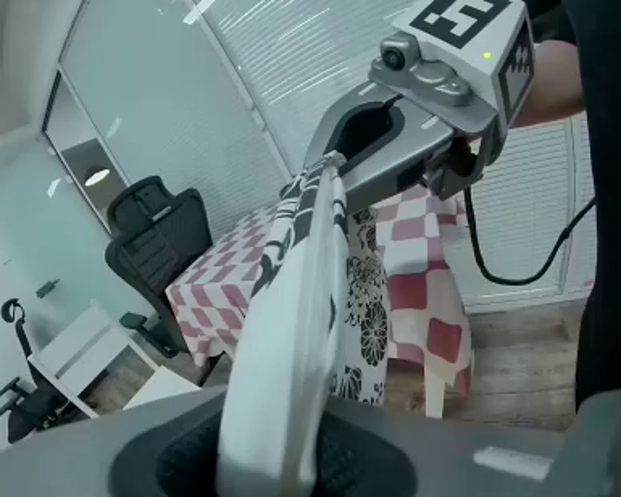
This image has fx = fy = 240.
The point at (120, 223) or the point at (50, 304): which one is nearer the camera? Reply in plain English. I'd say the point at (120, 223).
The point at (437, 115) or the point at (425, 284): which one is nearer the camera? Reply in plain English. I'd say the point at (437, 115).
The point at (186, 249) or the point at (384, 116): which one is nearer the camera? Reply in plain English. I'd say the point at (384, 116).
